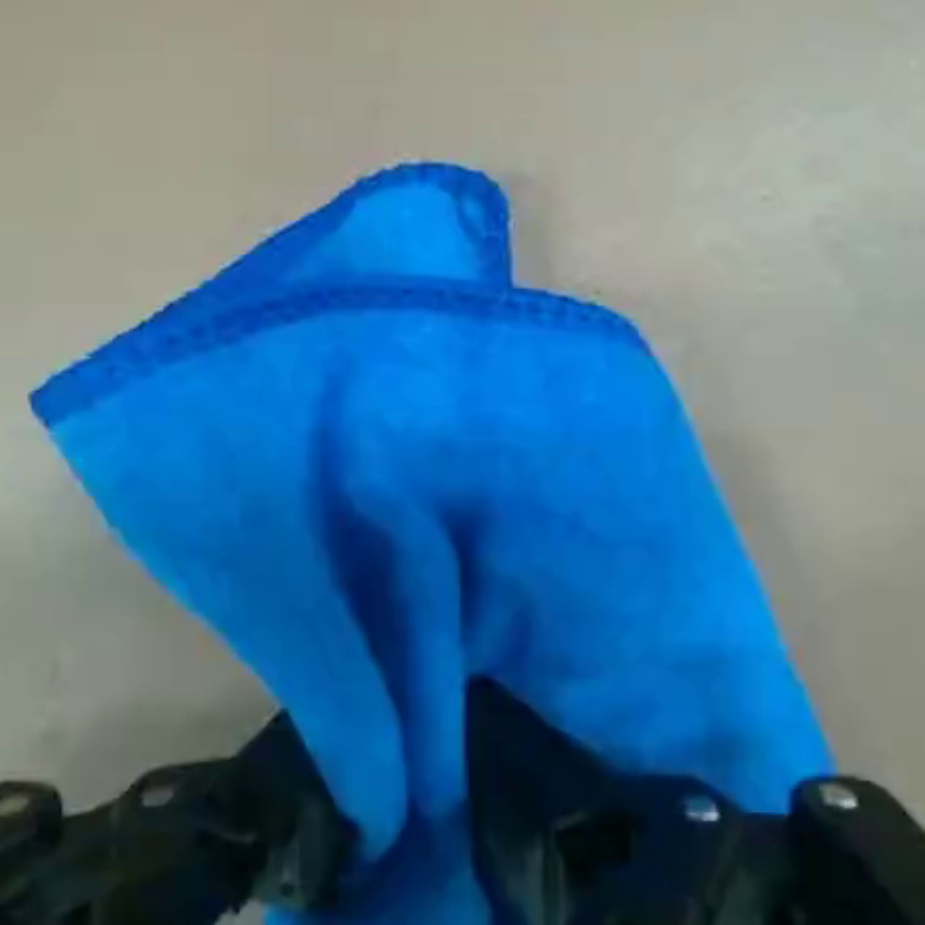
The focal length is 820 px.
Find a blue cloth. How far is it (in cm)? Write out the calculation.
Position in the image: (414, 472)
Opposite edges: (235, 650), (691, 438)
Span in the image = √((691 − 235)² + (650 − 438)²) = 503 px
Physical span ≈ 8.5 cm
Distance = focal length × physical span ÷ span in the image = 820 × 8.5 ÷ 503 = 13.9 cm
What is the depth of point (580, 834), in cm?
9.9
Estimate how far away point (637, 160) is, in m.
0.159
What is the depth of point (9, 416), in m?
0.168
